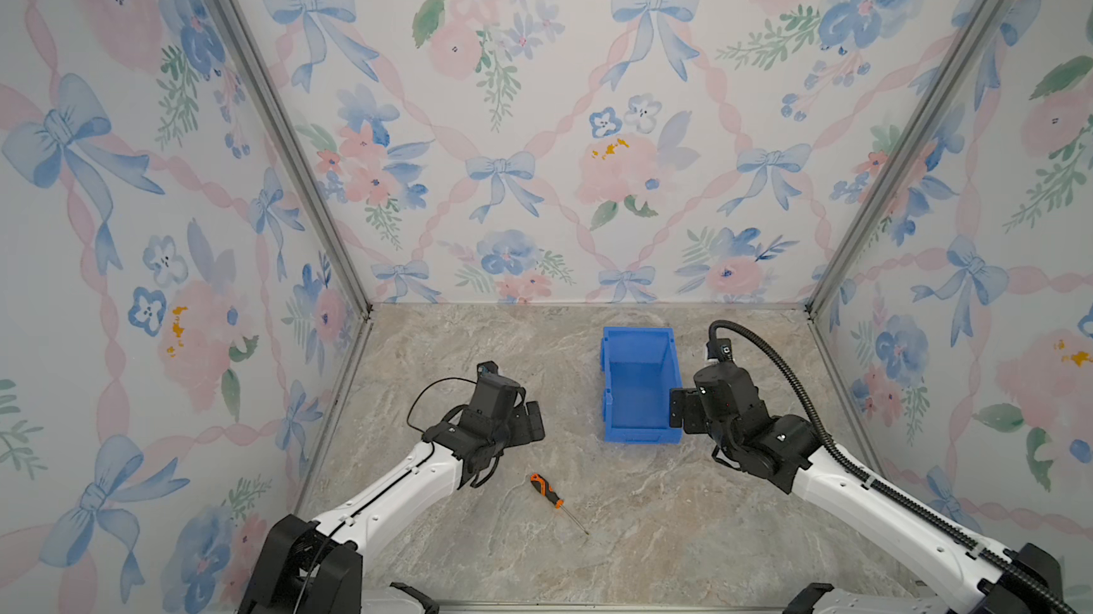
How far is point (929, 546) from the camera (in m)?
0.441
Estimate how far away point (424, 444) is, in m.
0.594
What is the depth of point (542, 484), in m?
0.902
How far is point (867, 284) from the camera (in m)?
1.064
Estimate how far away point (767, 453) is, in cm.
55.0
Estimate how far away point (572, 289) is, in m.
1.220
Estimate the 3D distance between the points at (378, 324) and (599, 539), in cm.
75.5
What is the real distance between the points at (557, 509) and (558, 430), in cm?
17.4
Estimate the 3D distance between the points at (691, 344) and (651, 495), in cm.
40.7
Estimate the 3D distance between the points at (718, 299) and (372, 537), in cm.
104.5
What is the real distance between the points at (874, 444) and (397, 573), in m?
1.011
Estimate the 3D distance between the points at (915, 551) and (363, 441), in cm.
92.3
